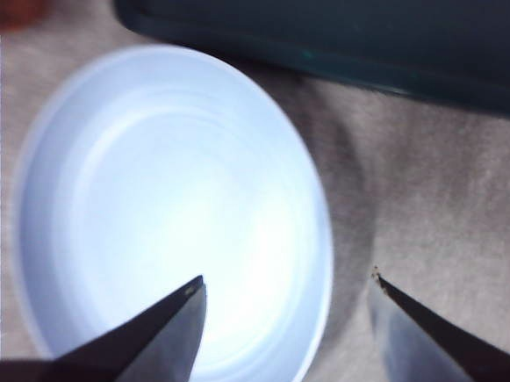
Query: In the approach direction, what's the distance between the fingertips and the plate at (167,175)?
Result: 9.7 cm.
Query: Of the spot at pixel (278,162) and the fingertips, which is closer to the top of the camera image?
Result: The spot at pixel (278,162).
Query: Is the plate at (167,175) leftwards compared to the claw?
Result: Yep.
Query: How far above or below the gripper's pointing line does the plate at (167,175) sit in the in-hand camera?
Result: Up 1.1 cm.
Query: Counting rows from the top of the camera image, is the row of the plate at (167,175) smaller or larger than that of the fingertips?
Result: Smaller.
